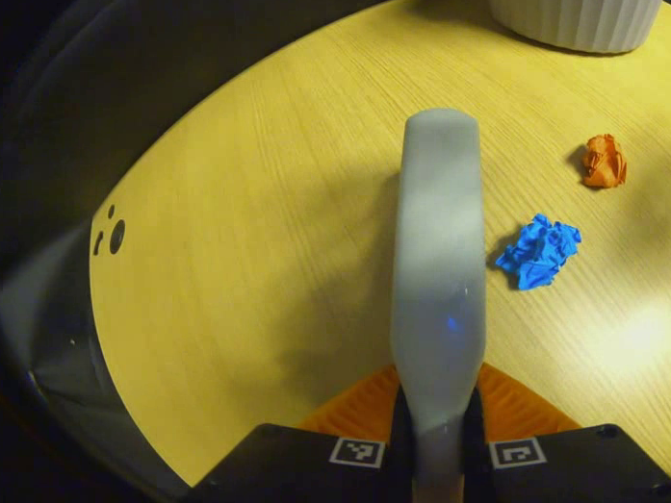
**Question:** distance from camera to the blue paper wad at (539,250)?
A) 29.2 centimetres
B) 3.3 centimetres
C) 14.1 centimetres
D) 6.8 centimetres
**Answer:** C) 14.1 centimetres

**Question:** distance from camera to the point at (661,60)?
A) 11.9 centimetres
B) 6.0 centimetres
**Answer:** A) 11.9 centimetres

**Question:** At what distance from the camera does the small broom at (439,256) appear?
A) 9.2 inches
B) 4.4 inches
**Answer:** B) 4.4 inches

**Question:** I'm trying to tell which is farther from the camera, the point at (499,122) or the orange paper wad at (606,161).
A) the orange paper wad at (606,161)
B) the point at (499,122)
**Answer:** B) the point at (499,122)

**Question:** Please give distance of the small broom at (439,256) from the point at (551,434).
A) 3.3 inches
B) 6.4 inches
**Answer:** A) 3.3 inches

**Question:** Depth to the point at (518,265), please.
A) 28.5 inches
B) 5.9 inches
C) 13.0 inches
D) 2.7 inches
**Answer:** B) 5.9 inches

